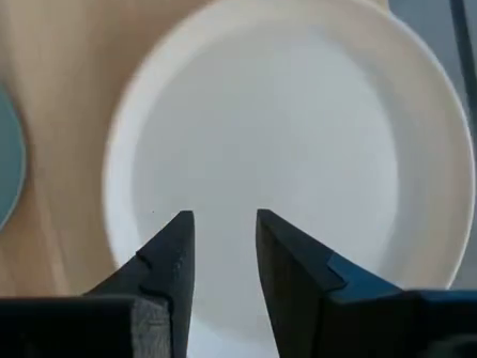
Question: Do we move right or left to line up with the white plate at (x=295, y=156)?
Answer: right

Question: Quick one: depth of the white plate at (x=295, y=156)? In mm, please. Leave out the unit.
Answer: 174

